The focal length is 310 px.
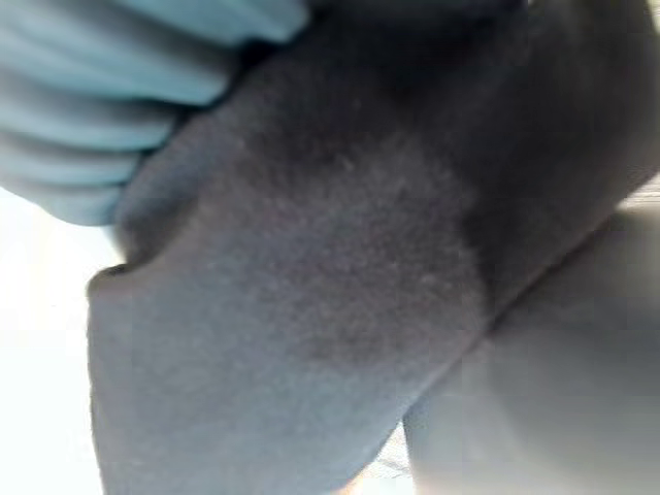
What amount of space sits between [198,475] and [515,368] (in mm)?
82

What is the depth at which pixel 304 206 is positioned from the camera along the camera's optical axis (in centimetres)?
6.2

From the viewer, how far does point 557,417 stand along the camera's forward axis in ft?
0.20

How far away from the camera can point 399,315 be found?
0.230 feet

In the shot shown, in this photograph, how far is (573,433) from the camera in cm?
6.0

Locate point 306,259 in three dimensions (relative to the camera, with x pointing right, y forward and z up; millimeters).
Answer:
(-3, 66, 0)

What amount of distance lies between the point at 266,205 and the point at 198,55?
0.03 m

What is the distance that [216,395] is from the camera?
0.241ft

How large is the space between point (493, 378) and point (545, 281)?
0.03 m

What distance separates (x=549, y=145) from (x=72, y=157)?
0.332 feet

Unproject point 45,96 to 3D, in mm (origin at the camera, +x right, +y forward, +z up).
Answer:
(-51, 57, 30)

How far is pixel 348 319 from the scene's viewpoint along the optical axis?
6.9 centimetres

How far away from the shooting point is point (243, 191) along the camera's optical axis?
0.06 metres

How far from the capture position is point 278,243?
0.212 feet

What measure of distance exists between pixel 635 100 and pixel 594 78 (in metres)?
0.02

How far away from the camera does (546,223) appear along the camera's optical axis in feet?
0.23

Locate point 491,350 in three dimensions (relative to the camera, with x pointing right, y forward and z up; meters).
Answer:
(0.040, 0.074, -0.021)
